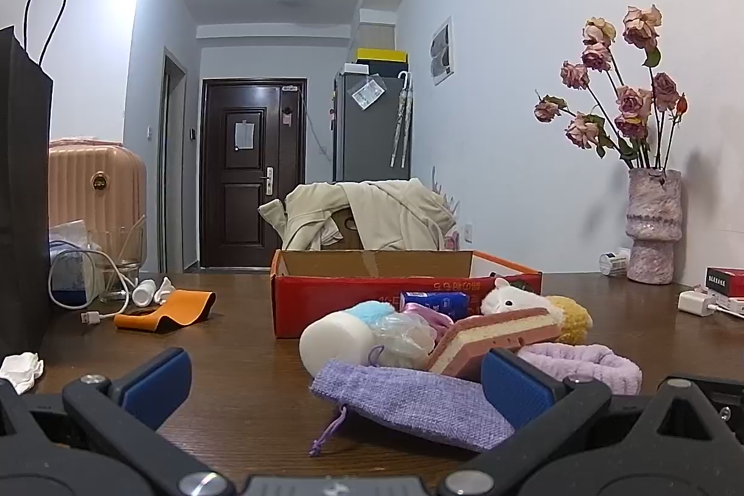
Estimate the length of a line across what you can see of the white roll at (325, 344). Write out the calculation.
Real size ≈ 6.5 cm
Endpoints: (299, 351), (372, 332)
Apparent size = √((372 − 299)² + (351 − 332)²) = 75 px
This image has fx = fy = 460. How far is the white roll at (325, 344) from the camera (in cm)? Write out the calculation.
Depth = focal length × real size ÷ apparent size = 460 × 6.5 ÷ 75 = 39.9 cm
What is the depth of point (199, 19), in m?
4.303
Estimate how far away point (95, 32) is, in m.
2.572
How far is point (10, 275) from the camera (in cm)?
34.7
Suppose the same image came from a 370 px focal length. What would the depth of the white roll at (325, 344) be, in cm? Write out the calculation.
Depth = focal length × real size ÷ apparent size = 370 × 6.5 ÷ 75 = 32.1 cm
